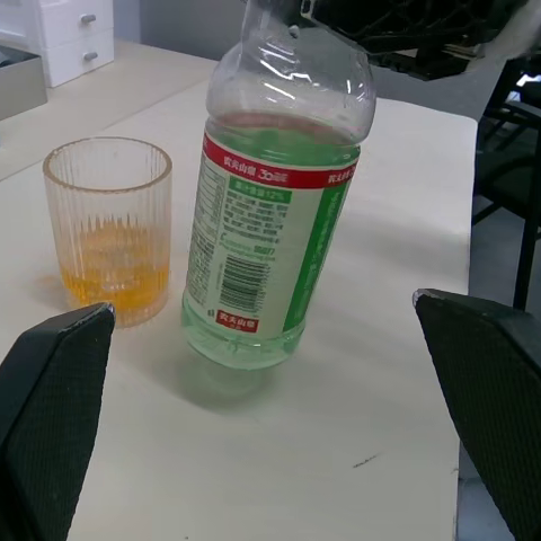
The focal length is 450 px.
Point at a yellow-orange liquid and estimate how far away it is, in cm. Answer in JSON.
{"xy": [115, 264], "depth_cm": 25.4}
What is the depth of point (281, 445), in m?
0.228
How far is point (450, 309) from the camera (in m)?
0.089
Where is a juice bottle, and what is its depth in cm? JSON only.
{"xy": [290, 98], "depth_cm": 16.0}
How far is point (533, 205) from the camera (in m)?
1.190
